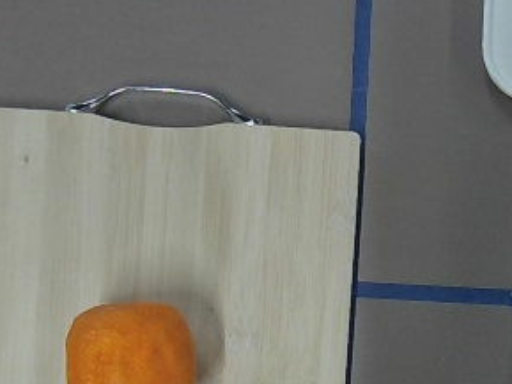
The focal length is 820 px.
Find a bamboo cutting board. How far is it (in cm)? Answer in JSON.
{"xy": [222, 222], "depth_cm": 50.3}
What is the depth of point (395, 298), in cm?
51.1
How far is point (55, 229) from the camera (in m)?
0.503
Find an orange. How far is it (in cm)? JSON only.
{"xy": [131, 367], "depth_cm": 44.7}
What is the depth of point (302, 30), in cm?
49.8
